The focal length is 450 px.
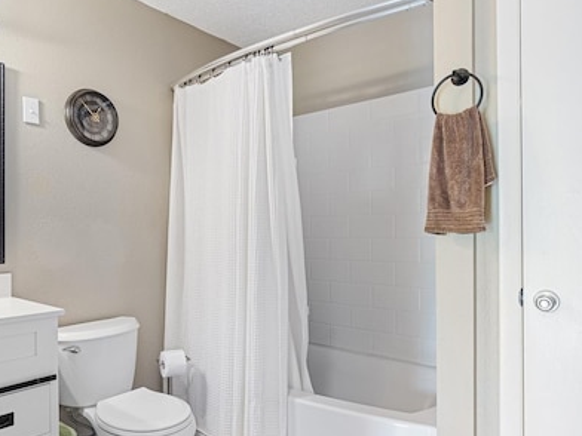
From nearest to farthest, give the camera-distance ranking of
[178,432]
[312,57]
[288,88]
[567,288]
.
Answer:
[567,288]
[178,432]
[288,88]
[312,57]

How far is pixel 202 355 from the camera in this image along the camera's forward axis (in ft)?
7.39

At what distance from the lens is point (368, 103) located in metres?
2.75

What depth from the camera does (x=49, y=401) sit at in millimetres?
1488

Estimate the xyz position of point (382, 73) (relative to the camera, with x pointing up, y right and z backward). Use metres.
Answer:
(0.85, 0.52, -2.73)

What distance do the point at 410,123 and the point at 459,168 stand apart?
3.77ft

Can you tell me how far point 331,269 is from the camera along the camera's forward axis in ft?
9.42

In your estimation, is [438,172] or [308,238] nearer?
[438,172]

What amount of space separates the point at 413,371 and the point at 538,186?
138 cm

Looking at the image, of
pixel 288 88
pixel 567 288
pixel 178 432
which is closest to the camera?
pixel 567 288

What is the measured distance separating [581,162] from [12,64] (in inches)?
86.3

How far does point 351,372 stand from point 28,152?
2116mm

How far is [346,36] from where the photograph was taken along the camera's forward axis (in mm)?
2883

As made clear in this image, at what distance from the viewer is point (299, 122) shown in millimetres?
3086

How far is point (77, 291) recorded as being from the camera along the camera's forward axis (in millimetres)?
2081

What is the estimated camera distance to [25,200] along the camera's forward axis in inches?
75.3

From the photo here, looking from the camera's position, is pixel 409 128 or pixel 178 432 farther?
pixel 409 128

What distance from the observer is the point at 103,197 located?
223 centimetres

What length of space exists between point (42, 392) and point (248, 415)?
899 millimetres

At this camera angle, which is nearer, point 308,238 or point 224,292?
point 224,292

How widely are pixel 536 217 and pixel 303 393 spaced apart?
1.20m

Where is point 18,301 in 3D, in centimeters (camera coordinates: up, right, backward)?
(-34, -111, -170)

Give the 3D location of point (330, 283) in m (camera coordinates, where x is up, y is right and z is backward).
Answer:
(-0.42, 0.24, -2.87)
